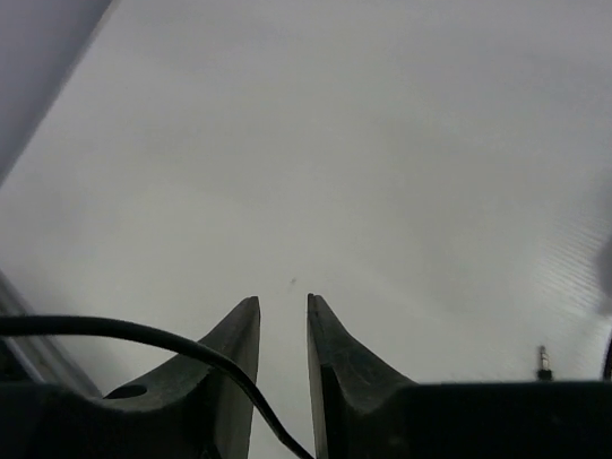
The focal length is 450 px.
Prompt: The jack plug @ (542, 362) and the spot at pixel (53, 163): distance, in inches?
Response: approx 21.6 in

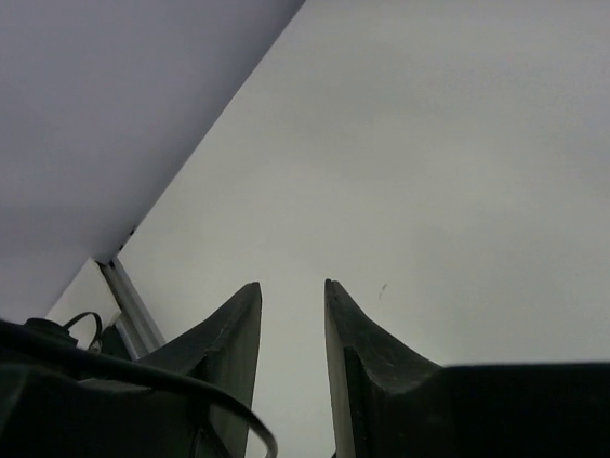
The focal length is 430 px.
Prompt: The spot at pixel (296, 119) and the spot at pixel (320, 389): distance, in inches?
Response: approx 12.9 in

